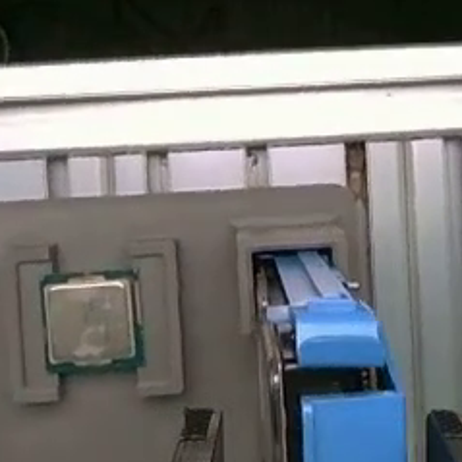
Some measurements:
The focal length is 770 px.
The physical width of the processor chip comes out to 0.034 m.
The processor chip appears at a camera distance of 0.285 m.
